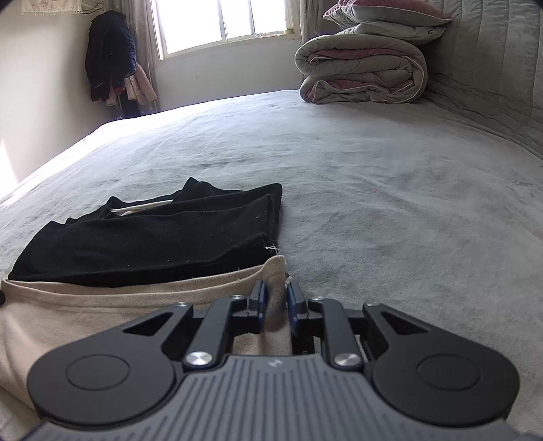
deeper of the point at column 344, row 110 and the point at column 380, row 135:
point at column 344, row 110
estimated depth of the point at column 152, row 76 (centimeters):
203.4
nearer item, the point at column 382, row 267 vs the point at column 197, row 88:
point at column 382, row 267
the point at column 56, row 232 depth estimate (centimeters):
28.1
